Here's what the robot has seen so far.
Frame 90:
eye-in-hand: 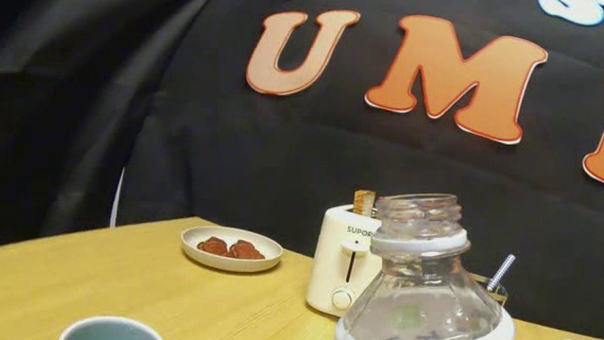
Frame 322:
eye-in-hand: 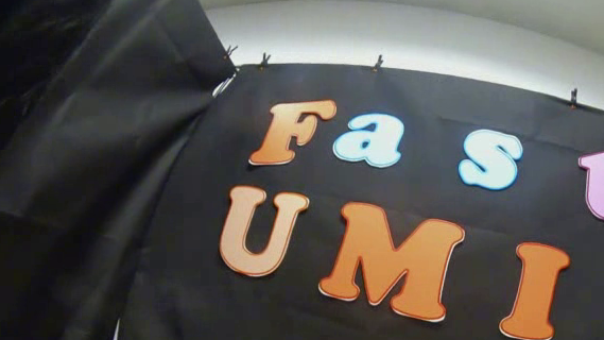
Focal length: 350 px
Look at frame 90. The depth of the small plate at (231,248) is 61.6 centimeters.
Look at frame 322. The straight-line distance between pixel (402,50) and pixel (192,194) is 143.4 centimeters.
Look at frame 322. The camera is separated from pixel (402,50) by 189.3 centimeters.
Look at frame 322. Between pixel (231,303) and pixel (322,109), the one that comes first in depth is pixel (231,303).
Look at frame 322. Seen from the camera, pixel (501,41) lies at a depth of 183.2 centimeters.
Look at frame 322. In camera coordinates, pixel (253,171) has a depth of 121.8 centimeters.
